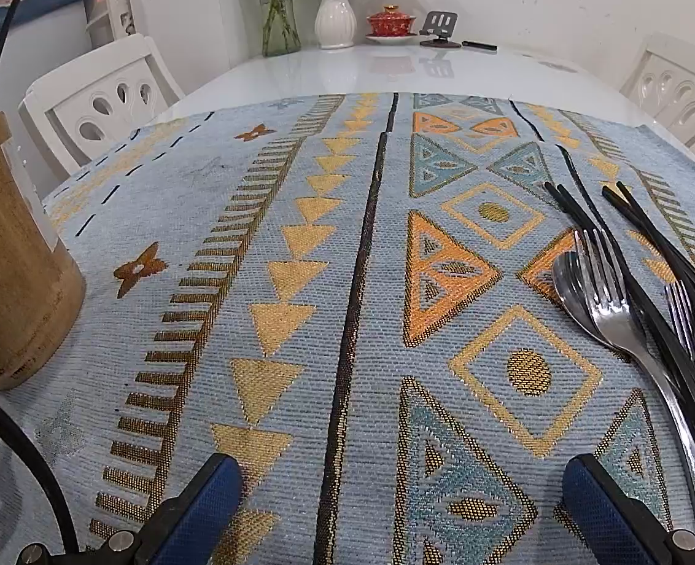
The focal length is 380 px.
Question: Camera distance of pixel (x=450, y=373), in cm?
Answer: 12.4

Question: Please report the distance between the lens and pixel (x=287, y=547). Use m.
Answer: 0.087

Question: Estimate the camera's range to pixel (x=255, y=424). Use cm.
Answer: 11.7

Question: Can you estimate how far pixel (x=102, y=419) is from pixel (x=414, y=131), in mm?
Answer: 294

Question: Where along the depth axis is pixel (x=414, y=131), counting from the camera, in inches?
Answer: 11.8

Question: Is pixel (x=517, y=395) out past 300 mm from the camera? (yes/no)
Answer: no

